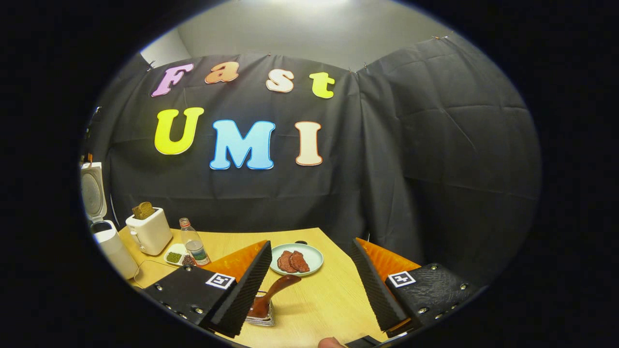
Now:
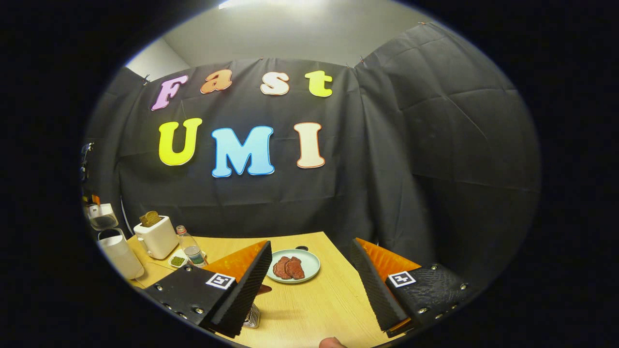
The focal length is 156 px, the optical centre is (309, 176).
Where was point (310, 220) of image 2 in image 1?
[305, 216]
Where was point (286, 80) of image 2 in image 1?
[291, 78]
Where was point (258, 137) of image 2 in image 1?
[260, 131]
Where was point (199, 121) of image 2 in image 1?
[201, 110]
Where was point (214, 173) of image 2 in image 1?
[212, 165]
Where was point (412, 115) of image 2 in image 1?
[409, 123]
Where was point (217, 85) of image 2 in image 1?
[222, 77]
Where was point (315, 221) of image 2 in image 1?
[310, 217]
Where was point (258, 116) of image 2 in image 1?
[261, 111]
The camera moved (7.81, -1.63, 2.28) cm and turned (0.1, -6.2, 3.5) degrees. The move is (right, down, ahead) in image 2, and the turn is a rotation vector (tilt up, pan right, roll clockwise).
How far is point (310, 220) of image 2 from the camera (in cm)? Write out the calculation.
In image 1: (305, 216)
Lens distortion: too large to triangulate
Depth ≈ 82.4 cm
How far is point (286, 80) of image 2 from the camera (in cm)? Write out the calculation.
In image 1: (291, 78)
Lens distortion: too large to triangulate
Depth ≈ 83.6 cm
